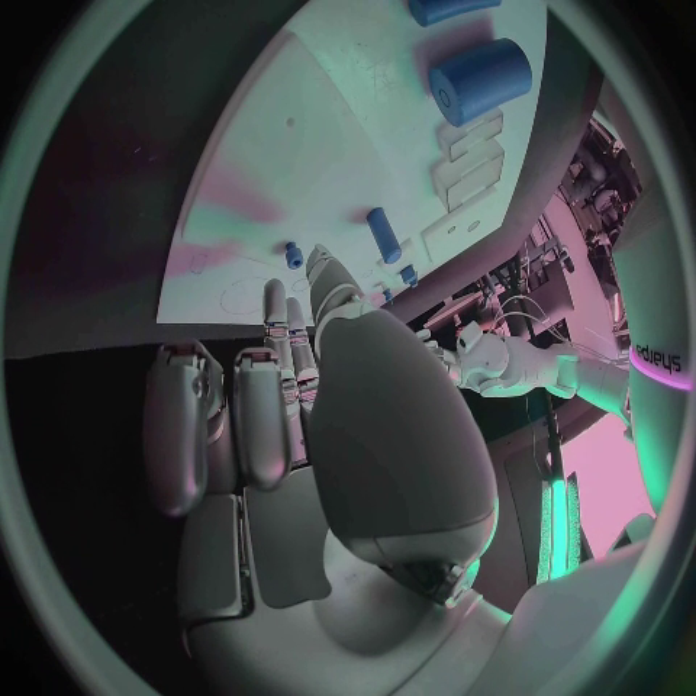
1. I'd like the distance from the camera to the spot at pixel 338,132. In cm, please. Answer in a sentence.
It's roughly 9.0 cm from the lens.
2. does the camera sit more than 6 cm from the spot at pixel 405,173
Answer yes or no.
yes
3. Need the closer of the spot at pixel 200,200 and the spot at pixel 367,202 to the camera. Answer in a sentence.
The spot at pixel 200,200 is nearer.
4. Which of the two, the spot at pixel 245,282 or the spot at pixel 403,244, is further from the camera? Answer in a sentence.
That would be the spot at pixel 403,244.
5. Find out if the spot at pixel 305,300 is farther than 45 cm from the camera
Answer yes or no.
no
